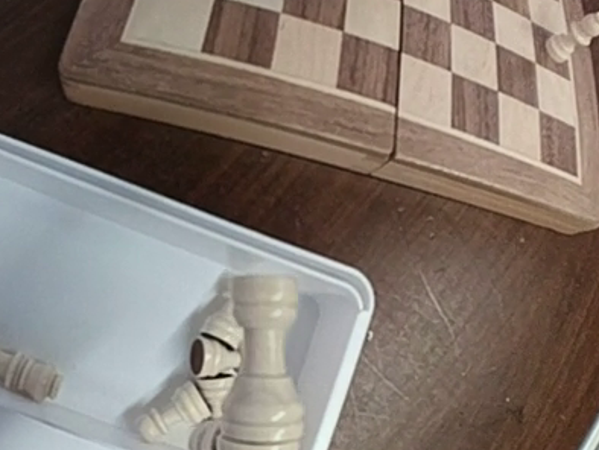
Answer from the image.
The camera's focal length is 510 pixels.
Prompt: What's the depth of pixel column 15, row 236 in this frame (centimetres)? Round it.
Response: Its depth is about 18 cm.

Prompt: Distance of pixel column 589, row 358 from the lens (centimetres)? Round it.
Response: It's about 27 cm away.

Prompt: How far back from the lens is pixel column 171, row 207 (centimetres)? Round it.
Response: Close to 17 cm.

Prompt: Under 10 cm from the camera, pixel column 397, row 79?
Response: no

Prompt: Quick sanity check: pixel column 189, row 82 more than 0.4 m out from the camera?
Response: no

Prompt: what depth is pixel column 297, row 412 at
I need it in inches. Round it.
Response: Estimated at 4 in.

